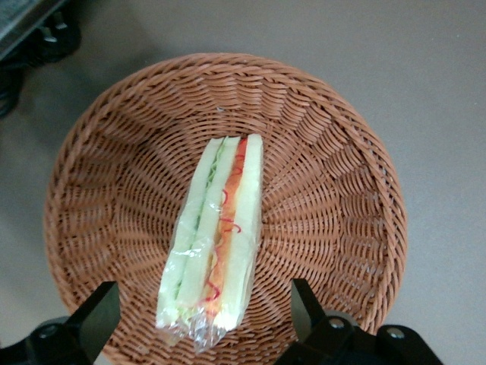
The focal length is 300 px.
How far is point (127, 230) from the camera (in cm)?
28.1
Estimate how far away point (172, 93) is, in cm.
23.3
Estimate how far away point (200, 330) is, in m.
0.171
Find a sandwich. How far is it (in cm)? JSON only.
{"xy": [214, 242], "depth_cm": 18.9}
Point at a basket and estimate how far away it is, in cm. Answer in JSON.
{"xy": [334, 206], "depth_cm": 26.4}
